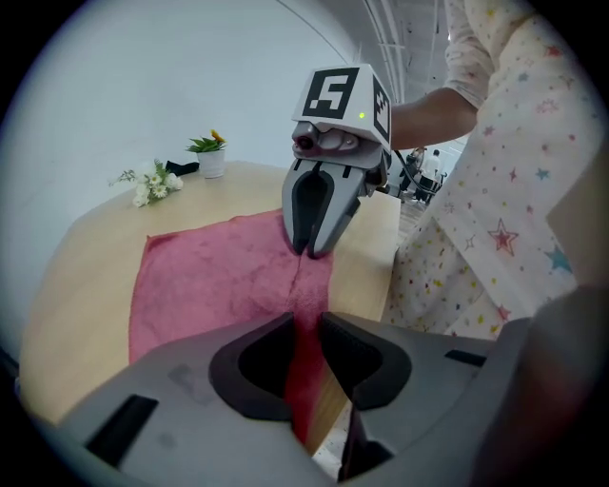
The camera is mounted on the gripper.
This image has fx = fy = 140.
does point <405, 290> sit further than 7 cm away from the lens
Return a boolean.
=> true
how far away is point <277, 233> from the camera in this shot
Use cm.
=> 19.1 cm
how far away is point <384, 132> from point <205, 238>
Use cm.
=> 24.3 cm
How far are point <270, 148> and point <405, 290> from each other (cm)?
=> 124.8 cm
